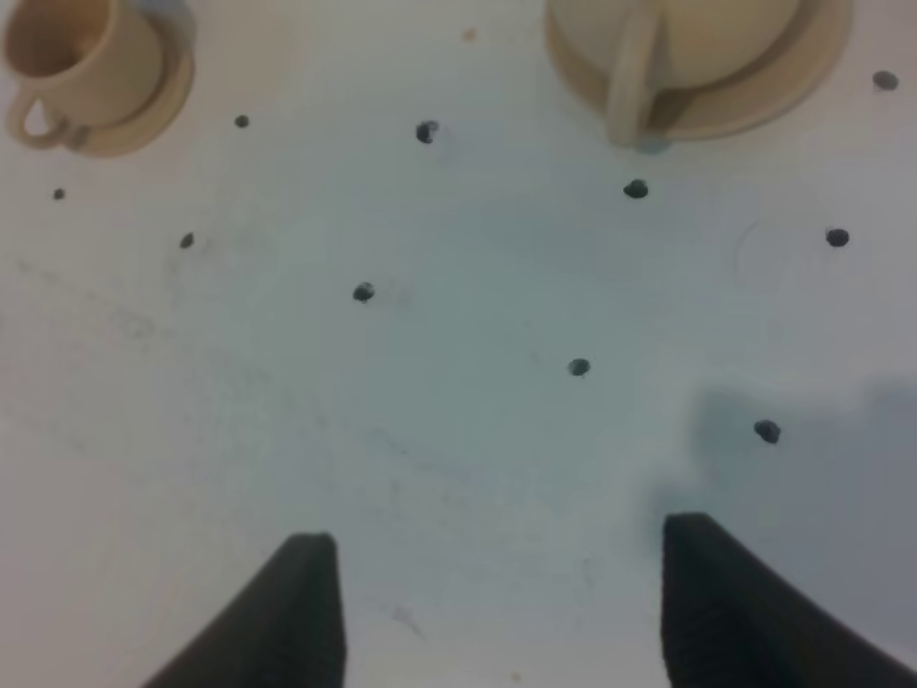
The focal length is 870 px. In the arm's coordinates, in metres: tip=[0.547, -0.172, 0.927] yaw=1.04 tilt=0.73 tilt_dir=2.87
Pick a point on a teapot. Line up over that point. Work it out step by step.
Teapot: pixel (674, 29)
Spot straight below the gripper: (573, 598)
Gap right in the image ≈ 0.044 m
Gap up in the image ≈ 0.170 m
Image right, in the arm's axes = (cos(yaw), sin(yaw)) = (cos(1.04), sin(1.04)) = (0.506, 0.862)
Image up, in the arm's axes = (-sin(yaw), cos(yaw)) = (-0.862, 0.506)
Move = gap right * image right + gap up * image up = 0.044 * (0.506, 0.862) + 0.170 * (-0.862, 0.506) = (-0.124, 0.124) m
New position = tip + move = (0.547, -0.172) + (-0.124, 0.124) = (0.423, -0.048) m
Length of the move = sqrt((-0.124)^2 + 0.124^2) = 0.175 m
Already lined up (within 0.02 m)? 0.175 >= 0.02, so no
